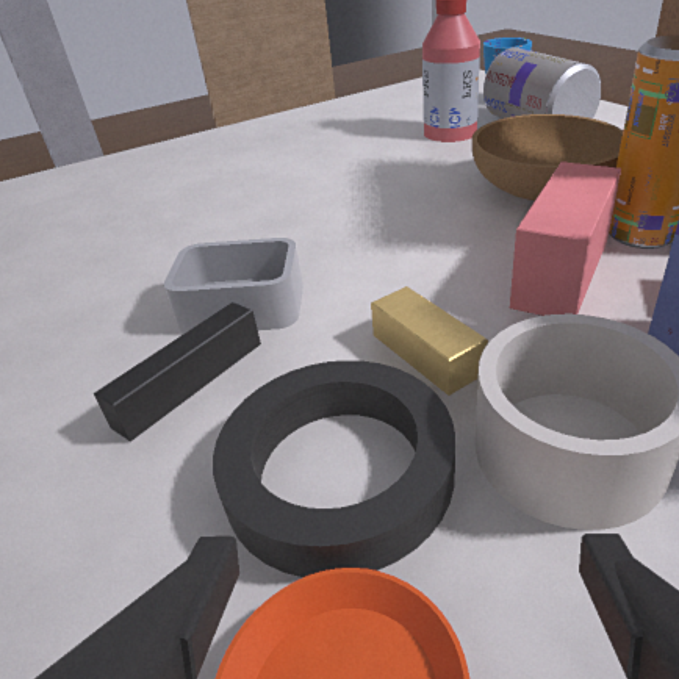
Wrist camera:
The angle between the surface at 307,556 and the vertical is 0 deg.
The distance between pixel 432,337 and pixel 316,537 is 130 mm.
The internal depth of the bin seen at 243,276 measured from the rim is 29 mm.
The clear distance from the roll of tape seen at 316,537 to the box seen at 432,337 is 19 mm.
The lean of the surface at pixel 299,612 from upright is 38 deg.
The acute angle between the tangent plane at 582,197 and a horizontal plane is 0 deg.
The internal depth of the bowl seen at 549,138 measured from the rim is 42 mm.
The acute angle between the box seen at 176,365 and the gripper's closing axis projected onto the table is 55 deg.
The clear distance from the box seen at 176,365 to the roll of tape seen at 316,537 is 50 mm.
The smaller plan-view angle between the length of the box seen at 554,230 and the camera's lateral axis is 60 deg.
